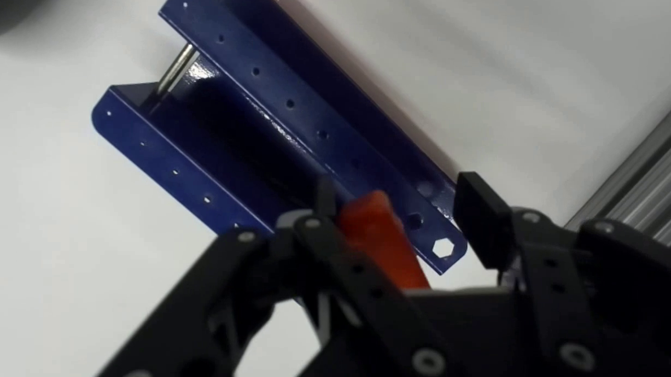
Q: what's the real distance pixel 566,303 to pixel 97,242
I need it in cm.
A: 35.1 centimetres
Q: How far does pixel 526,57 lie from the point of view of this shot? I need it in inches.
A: 11.2 inches
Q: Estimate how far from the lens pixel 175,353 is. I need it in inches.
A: 3.0 inches
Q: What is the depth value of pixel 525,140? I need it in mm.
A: 299 millimetres
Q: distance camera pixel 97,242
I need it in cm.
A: 33.4 centimetres
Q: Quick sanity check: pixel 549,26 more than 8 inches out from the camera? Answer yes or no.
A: yes
